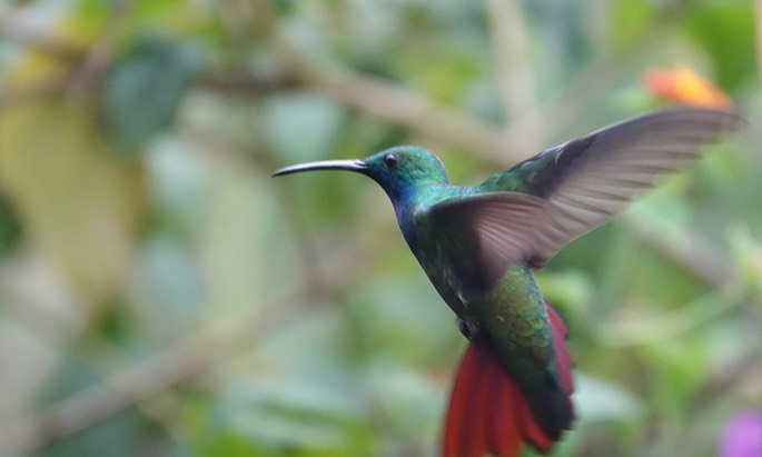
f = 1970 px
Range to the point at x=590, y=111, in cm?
87.4 centimeters
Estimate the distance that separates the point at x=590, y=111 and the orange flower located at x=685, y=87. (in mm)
276 millimeters
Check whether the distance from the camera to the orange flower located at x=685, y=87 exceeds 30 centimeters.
yes
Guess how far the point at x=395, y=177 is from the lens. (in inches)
15.9 inches
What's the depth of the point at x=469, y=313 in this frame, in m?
0.411 meters
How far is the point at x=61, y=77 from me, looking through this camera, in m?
0.736 meters
